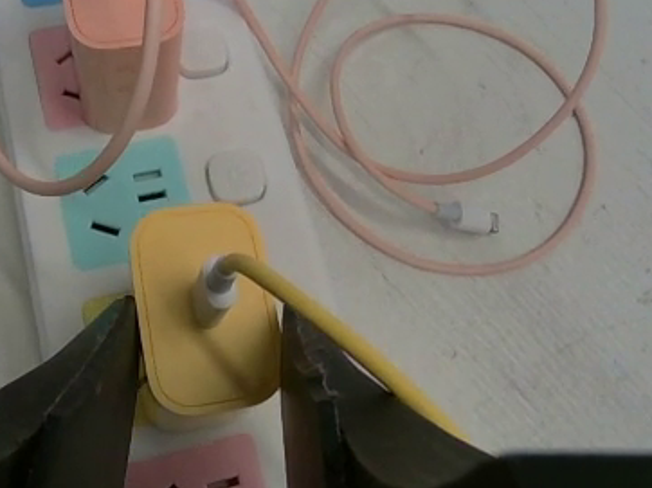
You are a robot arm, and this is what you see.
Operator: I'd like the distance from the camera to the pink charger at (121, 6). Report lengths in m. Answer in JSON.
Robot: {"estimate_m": 0.148}
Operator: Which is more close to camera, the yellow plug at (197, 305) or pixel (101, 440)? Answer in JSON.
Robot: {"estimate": "pixel (101, 440)"}
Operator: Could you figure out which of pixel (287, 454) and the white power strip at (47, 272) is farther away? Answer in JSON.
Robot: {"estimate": "white power strip at (47, 272)"}
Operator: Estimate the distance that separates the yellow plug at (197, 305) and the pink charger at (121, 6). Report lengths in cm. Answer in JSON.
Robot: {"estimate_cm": 6.8}
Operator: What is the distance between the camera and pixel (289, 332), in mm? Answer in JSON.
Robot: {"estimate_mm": 126}
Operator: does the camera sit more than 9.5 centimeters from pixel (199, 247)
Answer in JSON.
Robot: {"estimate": true}
